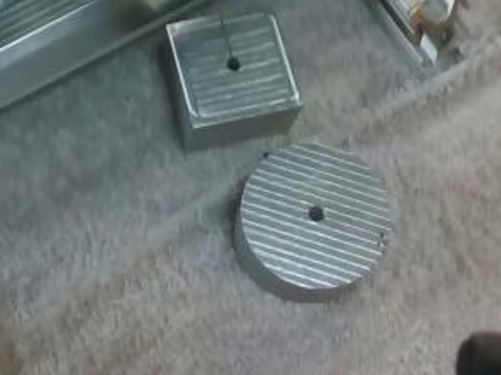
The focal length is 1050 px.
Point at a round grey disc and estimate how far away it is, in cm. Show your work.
Location: (315, 225)
Edges: (288, 300), (338, 150)
Size in pixels = √((338 - 288)² + (300 - 150)²) = 158 px
Physical size ≈ 5.2 cm
Depth = focal length × physical size / size in pixels = 1050 × 5.2 / 158 = 34.6 cm
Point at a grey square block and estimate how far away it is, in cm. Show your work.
Location: (234, 83)
Edges: (224, 19), (244, 139)
Size in pixels = √((244 - 224)² + (139 - 19)²) = 122 px
Physical size ≈ 4.2 cm
Depth = focal length × physical size / size in pixels = 1050 × 4.2 / 122 = 36.1 cm
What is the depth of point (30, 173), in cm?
37.5
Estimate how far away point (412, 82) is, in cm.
38.6
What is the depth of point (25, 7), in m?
0.336
